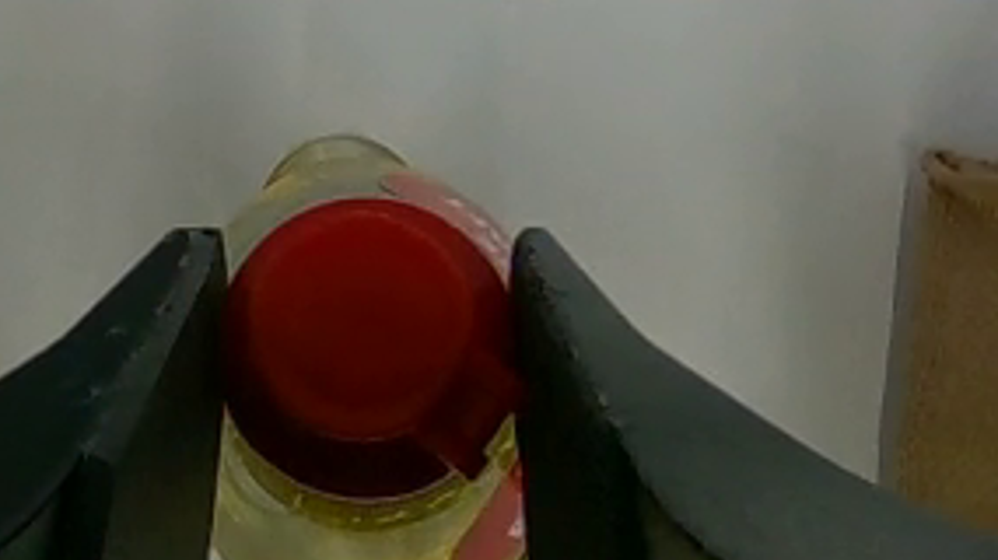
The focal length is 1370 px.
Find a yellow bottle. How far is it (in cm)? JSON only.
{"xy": [369, 488], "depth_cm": 13.0}
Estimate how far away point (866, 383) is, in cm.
33.3
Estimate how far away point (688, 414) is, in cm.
9.3
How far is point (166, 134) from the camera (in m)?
0.334
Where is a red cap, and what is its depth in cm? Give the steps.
Location: (369, 323)
Edge pixels: (350, 200), (384, 492)
Size in the image = √((384 − 350)² + (492 − 200)²) = 294 px
Real size ≈ 2.8 cm
Depth = focal length × real size / size in the image = 1370 × 2.8 / 294 = 13.0 cm
